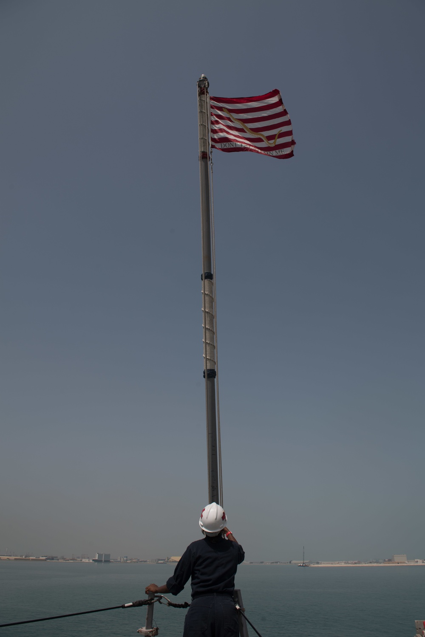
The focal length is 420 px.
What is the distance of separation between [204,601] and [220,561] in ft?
1.26

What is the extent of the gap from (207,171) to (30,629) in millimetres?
53493

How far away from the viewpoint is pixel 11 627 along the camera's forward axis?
46000 mm

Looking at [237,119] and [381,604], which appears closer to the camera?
[237,119]

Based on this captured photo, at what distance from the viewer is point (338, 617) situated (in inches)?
2164

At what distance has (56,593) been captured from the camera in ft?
256

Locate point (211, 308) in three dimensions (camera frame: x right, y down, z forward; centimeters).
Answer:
(-2, -17, 690)

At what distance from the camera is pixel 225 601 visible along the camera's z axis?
4168 mm

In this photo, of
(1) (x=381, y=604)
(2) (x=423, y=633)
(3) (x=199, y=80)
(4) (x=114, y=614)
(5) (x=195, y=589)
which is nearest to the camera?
(5) (x=195, y=589)

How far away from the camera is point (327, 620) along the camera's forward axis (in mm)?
52406

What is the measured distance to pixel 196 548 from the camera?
14.5 ft

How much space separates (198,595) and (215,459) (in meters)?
1.82

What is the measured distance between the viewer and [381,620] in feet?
178

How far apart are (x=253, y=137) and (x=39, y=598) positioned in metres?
83.4

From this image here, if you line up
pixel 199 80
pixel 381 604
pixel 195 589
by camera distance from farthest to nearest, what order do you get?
pixel 381 604
pixel 199 80
pixel 195 589

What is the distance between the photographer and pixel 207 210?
24.4 feet

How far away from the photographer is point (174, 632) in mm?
42906

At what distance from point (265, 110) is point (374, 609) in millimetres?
77611

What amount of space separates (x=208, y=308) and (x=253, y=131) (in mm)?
4882

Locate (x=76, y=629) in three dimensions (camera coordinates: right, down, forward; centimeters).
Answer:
(-1397, 3199, 4356)

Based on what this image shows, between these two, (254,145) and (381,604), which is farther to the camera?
(381,604)

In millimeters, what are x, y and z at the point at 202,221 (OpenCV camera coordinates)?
(-182, -1687, 7387)

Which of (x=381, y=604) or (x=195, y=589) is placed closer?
(x=195, y=589)
